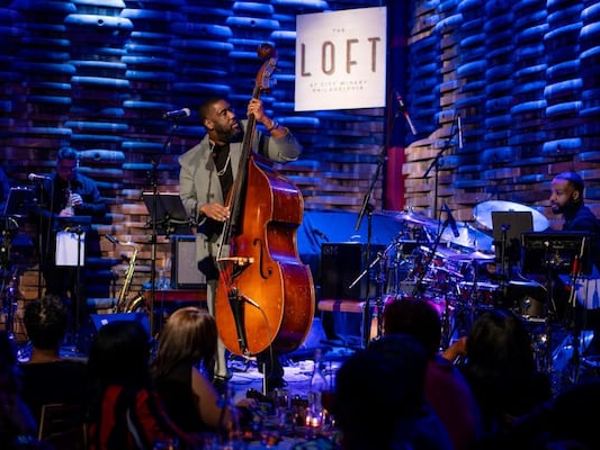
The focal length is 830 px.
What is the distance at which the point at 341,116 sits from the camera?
1082 cm

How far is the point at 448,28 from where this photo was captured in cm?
1025

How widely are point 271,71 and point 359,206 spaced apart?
4.58 m

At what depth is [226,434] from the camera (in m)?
2.94

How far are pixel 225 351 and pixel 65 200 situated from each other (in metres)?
3.81

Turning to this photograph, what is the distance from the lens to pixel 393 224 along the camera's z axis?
34.6 ft

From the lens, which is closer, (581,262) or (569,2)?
(581,262)

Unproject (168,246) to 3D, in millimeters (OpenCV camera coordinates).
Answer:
(-1636, 273, 10320)

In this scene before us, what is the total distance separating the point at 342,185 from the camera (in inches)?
428

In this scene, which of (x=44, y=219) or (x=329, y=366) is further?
(x=44, y=219)

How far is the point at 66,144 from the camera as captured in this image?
10.2m

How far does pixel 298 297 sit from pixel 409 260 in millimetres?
2833

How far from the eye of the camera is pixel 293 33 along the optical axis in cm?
1072

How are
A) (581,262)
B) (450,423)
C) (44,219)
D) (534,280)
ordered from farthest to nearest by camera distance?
(44,219), (534,280), (581,262), (450,423)

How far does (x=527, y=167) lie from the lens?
9057 mm

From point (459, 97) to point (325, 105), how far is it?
1.62 meters

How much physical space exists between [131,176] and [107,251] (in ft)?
3.23

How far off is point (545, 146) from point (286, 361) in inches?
138

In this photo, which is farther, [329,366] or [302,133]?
[302,133]

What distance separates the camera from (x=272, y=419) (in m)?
4.09

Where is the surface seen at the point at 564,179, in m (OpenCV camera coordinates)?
(2.40, -0.41, 7.59)

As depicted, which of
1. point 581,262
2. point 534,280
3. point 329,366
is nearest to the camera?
point 329,366

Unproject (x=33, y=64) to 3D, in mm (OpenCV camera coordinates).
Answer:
(-3266, -1963, 10155)
